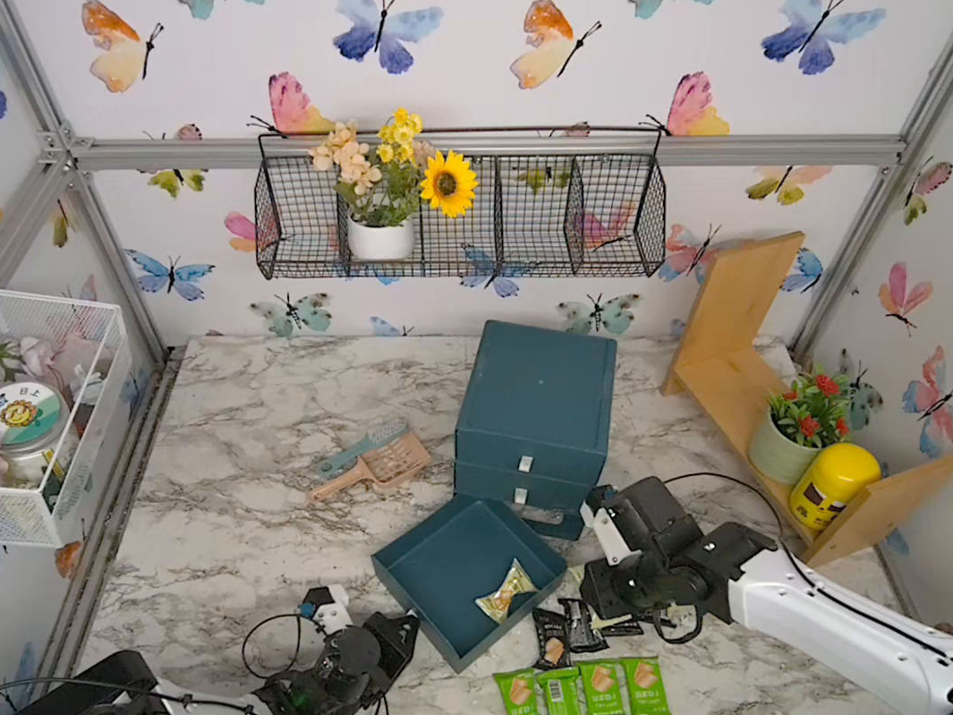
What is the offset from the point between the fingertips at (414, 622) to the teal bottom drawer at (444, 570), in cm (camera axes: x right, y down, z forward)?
3.8, -5.3, 6.7
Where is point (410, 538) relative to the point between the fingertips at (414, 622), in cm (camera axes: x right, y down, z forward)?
-0.8, -10.2, 4.4
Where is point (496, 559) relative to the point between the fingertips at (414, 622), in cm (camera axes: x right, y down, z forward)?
11.2, -6.7, 7.3
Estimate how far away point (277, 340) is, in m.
1.247
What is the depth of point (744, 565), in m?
0.584
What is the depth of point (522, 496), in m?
0.899
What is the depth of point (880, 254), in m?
1.061
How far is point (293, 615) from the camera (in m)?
0.805
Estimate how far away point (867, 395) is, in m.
1.081
